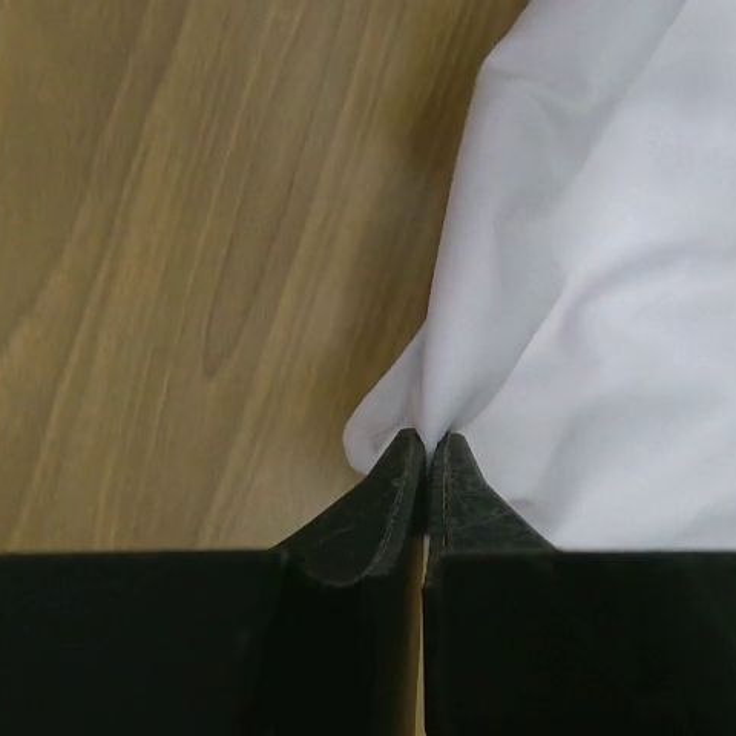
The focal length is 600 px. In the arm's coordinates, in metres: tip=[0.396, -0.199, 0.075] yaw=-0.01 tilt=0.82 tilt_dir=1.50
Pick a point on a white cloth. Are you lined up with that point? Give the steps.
White cloth: at (678, 344)
Where the gripper would land, going straight down: (430, 412)
Gap right in the image ≈ 0.085 m
Gap up in the image ≈ 0.022 m
Image right, in the arm's axes = (cos(yaw), sin(yaw)) = (cos(-0.01), sin(-0.01)) = (1.000, -0.010)
Image up, in the arm's axes = (-sin(yaw), cos(yaw)) = (0.010, 1.000)
Move = gap right · image right + gap up · image up = 0.085 · (1.000, -0.010) + 0.022 · (0.010, 1.000) = (0.085, 0.021) m
New position = tip + move = (0.396, -0.199) + (0.085, 0.021) = (0.481, -0.178) m
Length of the move = √(0.085² + 0.021²) = 0.088 m
Lined up (within 0.02 m)? 0.088 ≥ 0.02, so no
